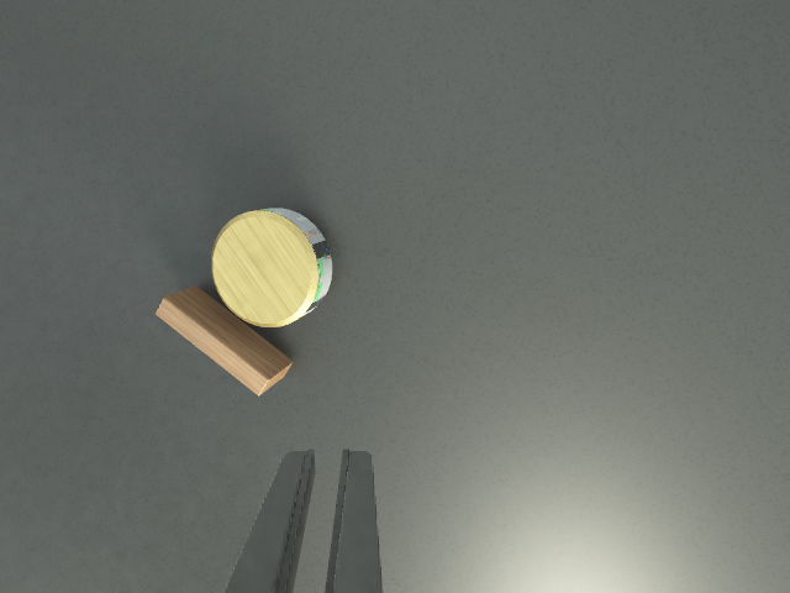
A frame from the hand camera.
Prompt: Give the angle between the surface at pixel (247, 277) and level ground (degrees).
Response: Roughly 0°

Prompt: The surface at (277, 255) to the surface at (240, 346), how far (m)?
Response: Roughly 0.08 m

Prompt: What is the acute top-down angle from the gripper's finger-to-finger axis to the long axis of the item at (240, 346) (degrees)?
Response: Roughly 34°

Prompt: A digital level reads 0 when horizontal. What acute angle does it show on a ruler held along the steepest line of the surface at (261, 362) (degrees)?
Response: Roughly 90°

